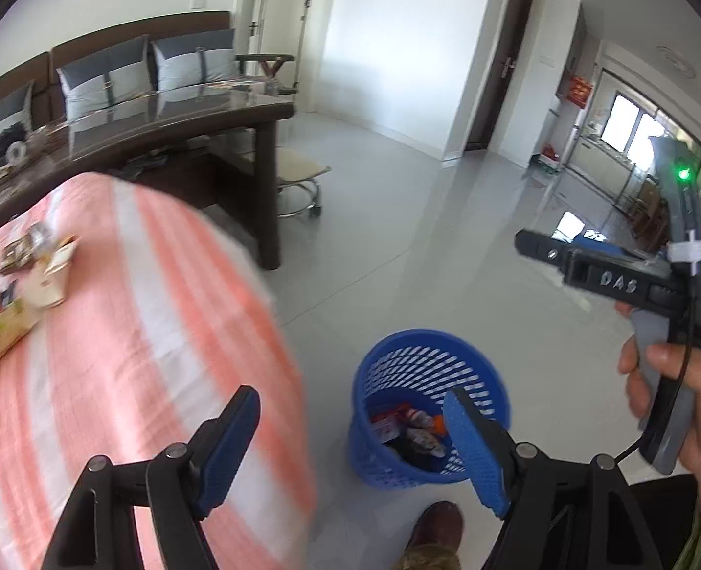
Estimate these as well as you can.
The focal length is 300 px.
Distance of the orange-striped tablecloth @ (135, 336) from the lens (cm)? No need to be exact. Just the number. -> 15
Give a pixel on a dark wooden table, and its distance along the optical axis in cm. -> (184, 125), 44 centimeters
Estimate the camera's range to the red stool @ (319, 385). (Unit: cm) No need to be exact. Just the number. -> can't see any red stool
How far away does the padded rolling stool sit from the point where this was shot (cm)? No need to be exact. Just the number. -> 98
